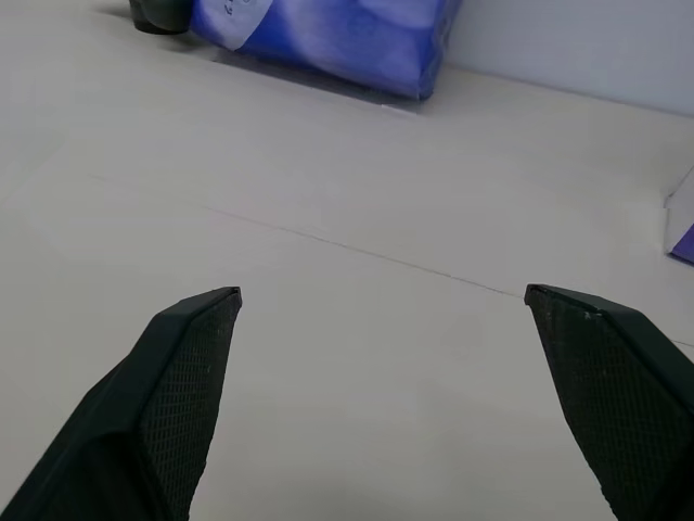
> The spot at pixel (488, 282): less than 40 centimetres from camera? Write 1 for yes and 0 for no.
1
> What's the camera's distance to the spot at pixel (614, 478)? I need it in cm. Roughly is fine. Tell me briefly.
Around 7 centimetres.
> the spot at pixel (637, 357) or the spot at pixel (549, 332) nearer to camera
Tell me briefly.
The spot at pixel (637, 357), by the look of it.
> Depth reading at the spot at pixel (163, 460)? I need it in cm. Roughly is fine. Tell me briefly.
Roughly 6 centimetres from the viewpoint.
